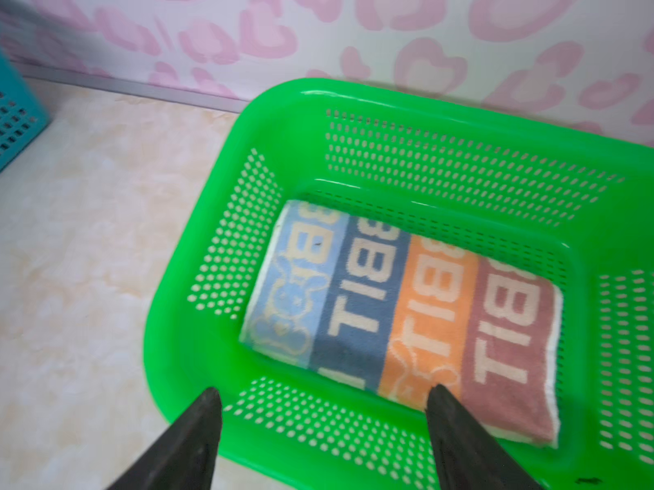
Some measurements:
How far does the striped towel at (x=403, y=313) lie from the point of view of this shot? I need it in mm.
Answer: 247 mm
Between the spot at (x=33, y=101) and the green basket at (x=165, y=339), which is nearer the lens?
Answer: the green basket at (x=165, y=339)
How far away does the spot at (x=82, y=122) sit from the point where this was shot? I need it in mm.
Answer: 349 mm
